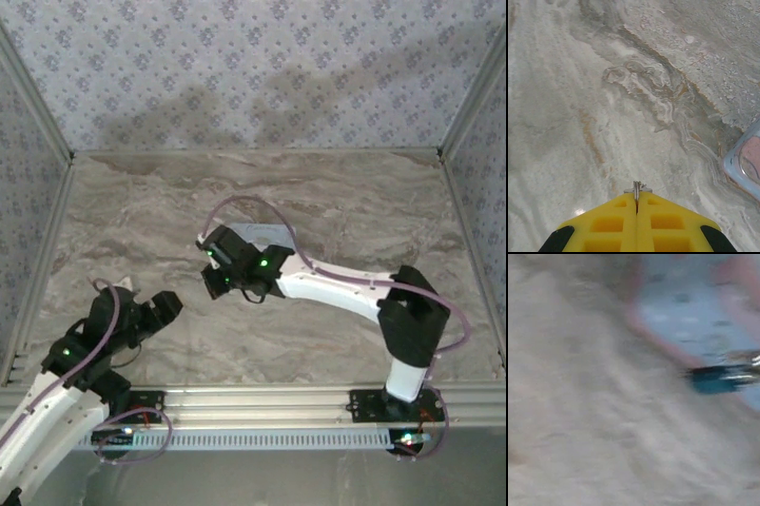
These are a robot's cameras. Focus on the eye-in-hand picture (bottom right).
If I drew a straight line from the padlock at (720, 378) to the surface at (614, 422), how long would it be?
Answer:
8.2 centimeters.
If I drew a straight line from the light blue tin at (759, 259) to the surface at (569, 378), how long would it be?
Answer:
11.2 centimeters.
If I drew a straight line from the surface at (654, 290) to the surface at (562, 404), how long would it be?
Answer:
8.7 centimeters.
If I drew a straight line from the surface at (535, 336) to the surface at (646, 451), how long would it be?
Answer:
10.4 centimeters.
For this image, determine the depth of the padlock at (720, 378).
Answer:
31.7 centimeters.
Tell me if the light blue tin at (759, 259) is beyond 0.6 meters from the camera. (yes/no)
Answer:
No.
